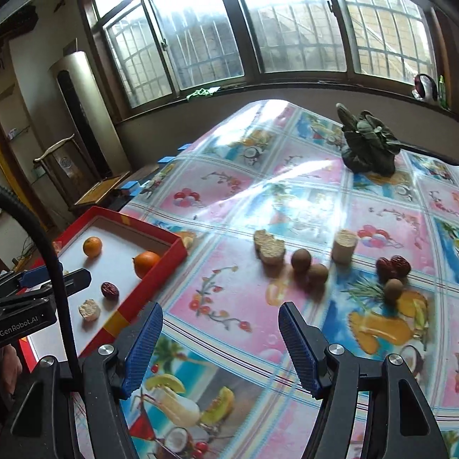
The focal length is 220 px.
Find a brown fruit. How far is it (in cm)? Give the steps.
Location: (300, 260)
Edge pixels: (301, 248), (301, 272)
Size in pixels = 272 - 248 = 24 px
Real size ≈ 2.4 cm
Depth = focal length · real size / size in pixels = 220 · 2.4 / 24 = 22.0 cm
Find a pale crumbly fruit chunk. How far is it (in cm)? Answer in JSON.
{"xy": [89, 309], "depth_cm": 22.5}
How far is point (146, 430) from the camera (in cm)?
13.5
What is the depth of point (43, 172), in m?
1.318
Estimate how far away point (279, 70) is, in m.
0.984
